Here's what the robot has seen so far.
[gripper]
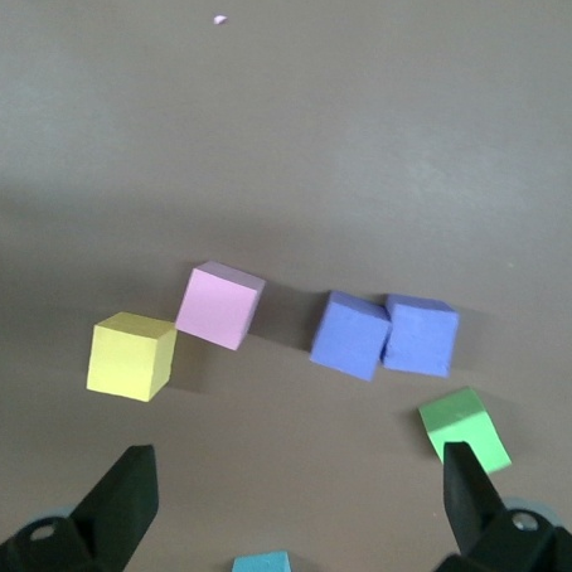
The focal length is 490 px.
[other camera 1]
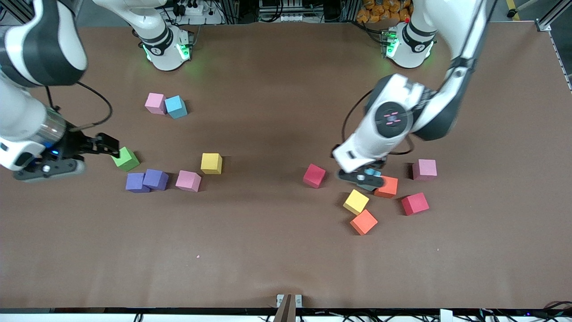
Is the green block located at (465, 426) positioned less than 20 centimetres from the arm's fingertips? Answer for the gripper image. Nope.
